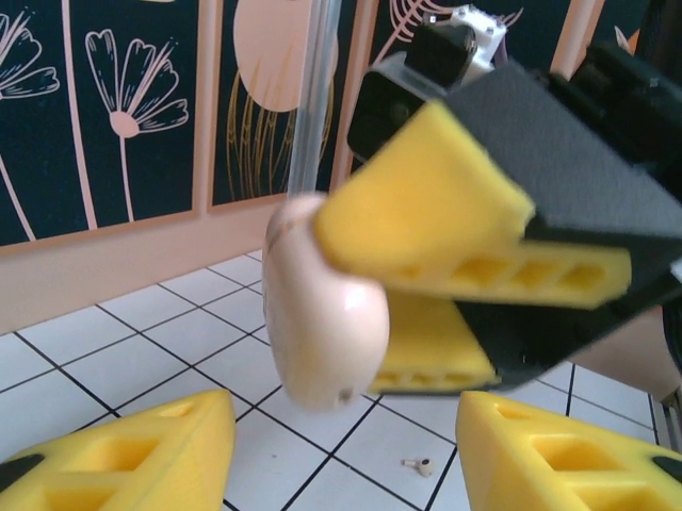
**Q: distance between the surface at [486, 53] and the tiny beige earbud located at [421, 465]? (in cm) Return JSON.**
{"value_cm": 37.0}

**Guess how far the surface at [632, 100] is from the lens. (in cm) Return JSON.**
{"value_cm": 10.3}

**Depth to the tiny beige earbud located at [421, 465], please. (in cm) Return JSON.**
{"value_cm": 40.5}

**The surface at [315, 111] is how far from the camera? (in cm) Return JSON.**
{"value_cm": 83.7}

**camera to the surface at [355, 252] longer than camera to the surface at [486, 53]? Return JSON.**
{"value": false}

